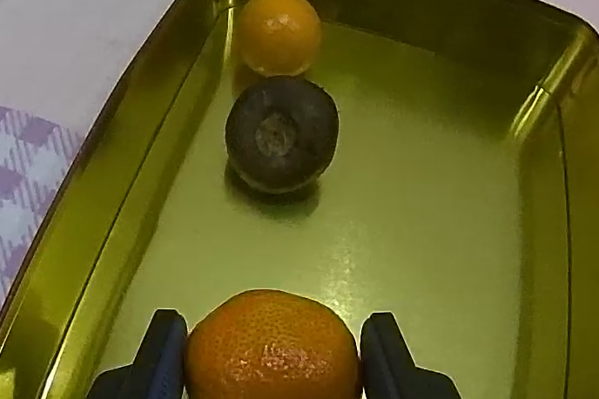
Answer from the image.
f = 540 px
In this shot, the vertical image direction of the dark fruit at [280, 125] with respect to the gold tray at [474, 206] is up.
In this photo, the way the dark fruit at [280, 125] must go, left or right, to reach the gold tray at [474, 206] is right.
